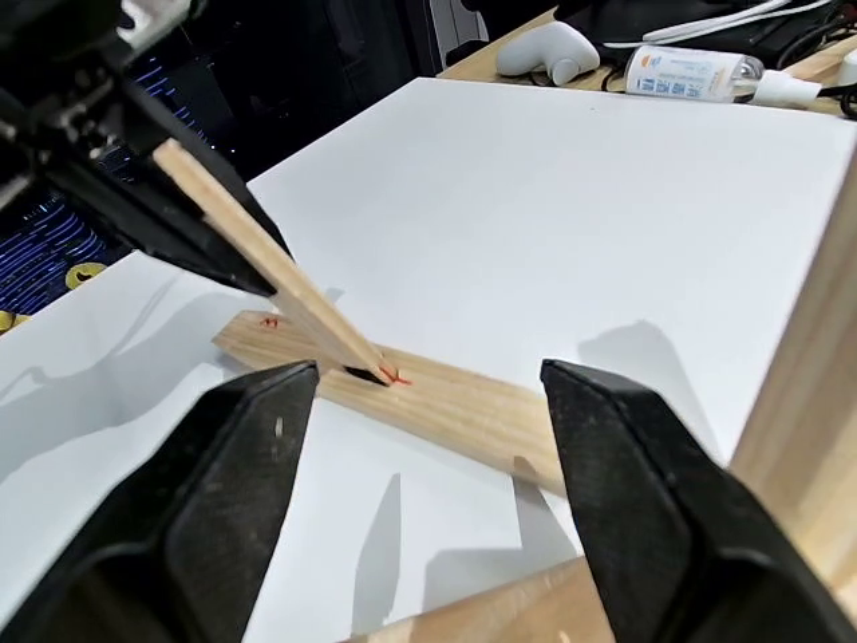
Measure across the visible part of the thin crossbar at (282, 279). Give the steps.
Actual size ≈ 12.7 cm
Opposite edges: (157, 147), (380, 382)
Size in pixels = √((380 - 157)² + (382 - 147)²) = 324 px
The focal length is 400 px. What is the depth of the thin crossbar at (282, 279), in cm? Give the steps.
Depth = focal length · actual size / size in pixels = 400 · 12.7 / 324 = 15.7 cm
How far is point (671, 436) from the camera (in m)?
0.061
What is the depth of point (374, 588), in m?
0.162
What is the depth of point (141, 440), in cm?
25.2
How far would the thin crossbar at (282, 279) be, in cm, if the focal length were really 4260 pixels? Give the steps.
Depth = focal length · actual size / size in pixels = 4260 · 12.7 / 324 = 167.0 cm
